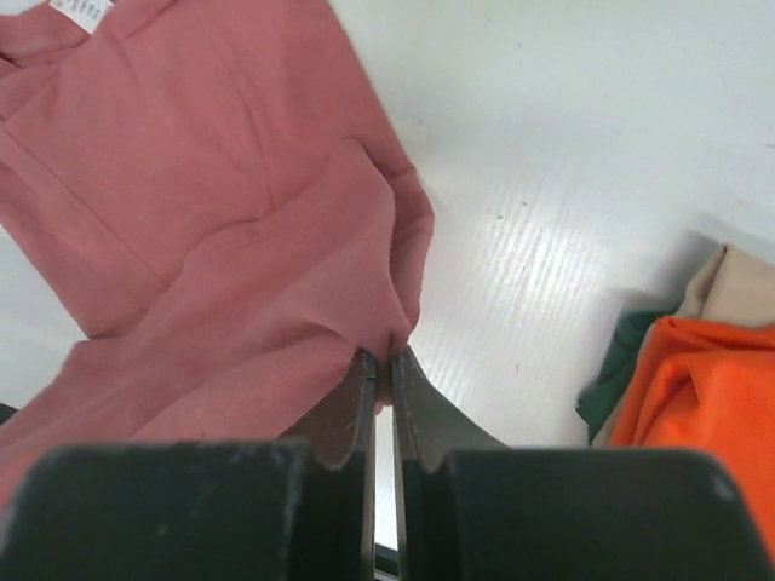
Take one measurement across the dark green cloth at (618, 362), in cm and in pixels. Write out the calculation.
True span: about 8.0 cm
Endpoints: (583, 419), (650, 311)
Span in the image = sqrt((650 - 583)^2 + (419 - 311)^2) = 127 px
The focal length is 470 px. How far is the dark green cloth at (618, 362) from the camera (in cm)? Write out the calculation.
Distance = focal length * true span / span in the image = 470 * 8.0 / 127 = 29.6 cm
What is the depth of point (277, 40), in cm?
28.8
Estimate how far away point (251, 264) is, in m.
0.309
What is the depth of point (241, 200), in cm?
31.1
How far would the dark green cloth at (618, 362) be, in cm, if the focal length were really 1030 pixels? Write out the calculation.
Distance = focal length * true span / span in the image = 1030 * 8.0 / 127 = 64.9 cm
